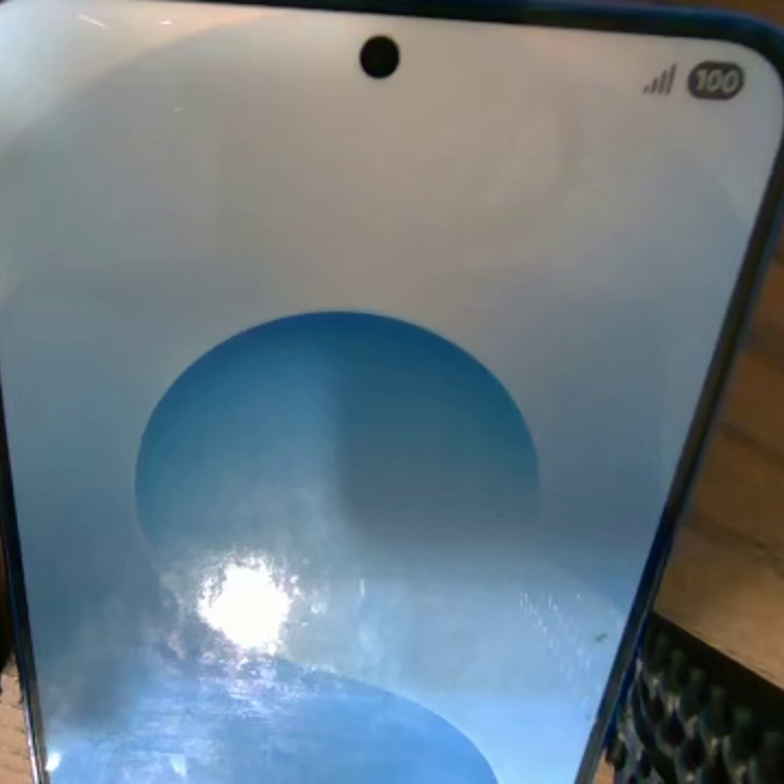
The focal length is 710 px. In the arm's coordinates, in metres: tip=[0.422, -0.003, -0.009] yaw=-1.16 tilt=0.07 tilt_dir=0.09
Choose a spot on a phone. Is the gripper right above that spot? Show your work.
Phone: at (310, 708)
Spot straight below the gripper: (297, 642)
Error right in the image ≈ 0.002 m
Error up in the image ≈ -0.004 m
Image right, in the arm's axes = (cos(yaw), sin(yaw)) = (cos(-1.16), sin(-1.16)) = (0.399, -0.917)
Image up, in the arm's axes = (-sin(yaw), cos(yaw)) = (0.917, 0.399)
Move = error right * image right + error up * image up = 0.002 * (0.399, -0.917) + (-0.004) * (0.917, 0.399) = (-0.003, -0.003) m
New position = tip + move = (0.422, -0.003) + (-0.003, -0.003) = (0.419, -0.006) m
Distance to move = sqrt((-0.003)^2 + (-0.003)^2) = 0.004 m
Lined up (within 0.02 m)? 0.004 < 0.02, so yes
